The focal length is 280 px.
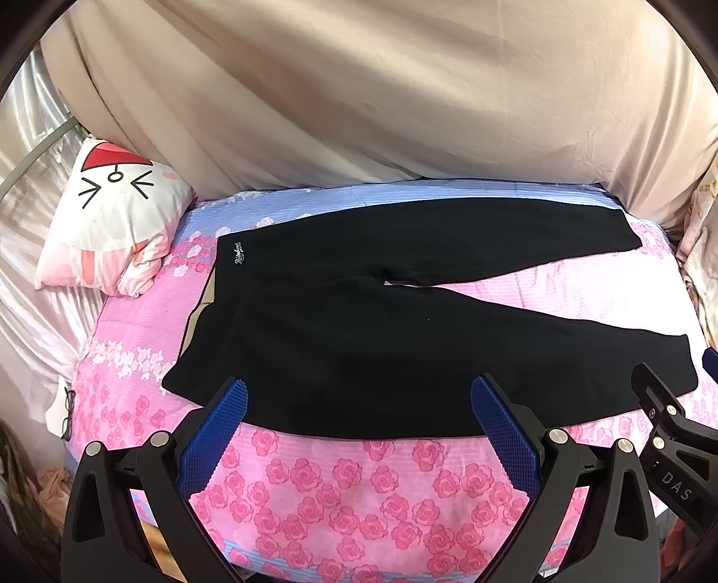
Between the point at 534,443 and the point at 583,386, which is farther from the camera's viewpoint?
the point at 583,386

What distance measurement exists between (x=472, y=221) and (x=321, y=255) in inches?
10.48

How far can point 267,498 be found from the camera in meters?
0.247

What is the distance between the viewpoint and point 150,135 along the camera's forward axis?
414 millimetres

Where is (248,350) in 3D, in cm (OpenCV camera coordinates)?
(-15.4, 7.3, 36.3)

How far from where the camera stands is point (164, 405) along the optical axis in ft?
1.069

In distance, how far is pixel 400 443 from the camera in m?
0.275

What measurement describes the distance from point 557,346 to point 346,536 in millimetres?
354

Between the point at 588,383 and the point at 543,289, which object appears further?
the point at 543,289

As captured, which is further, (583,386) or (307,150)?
(307,150)

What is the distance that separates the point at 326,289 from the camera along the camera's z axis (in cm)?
41.3

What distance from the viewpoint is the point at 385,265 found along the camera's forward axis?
0.422 metres

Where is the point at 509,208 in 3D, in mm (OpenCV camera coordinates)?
(281, -168, 444)

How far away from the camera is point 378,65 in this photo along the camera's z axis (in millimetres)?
292

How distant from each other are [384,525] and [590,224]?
62.5 centimetres

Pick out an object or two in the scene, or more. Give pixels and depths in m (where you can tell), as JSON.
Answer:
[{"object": "beige sheet", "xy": [382, 89], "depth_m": 0.333}, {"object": "pink rose-print bedspread", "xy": [349, 493], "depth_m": 0.247}, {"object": "cartoon-face pillow", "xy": [111, 215]}]

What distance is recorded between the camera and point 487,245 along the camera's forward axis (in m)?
0.413

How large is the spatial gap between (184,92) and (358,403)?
2.039 ft
